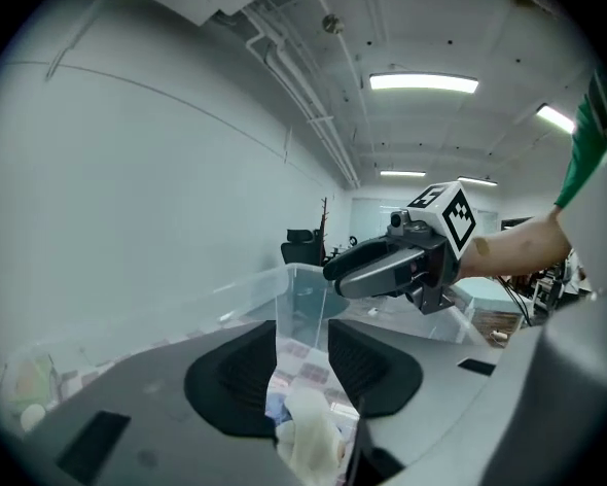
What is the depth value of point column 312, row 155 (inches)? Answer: I'd say 112.6 in.
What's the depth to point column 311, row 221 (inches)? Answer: Roughly 121.7 in.
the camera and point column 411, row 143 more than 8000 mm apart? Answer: No.
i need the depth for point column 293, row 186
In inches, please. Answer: 94.9 in, roughly.
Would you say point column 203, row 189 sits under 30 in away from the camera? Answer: No.
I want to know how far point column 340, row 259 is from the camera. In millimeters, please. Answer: About 233 mm.
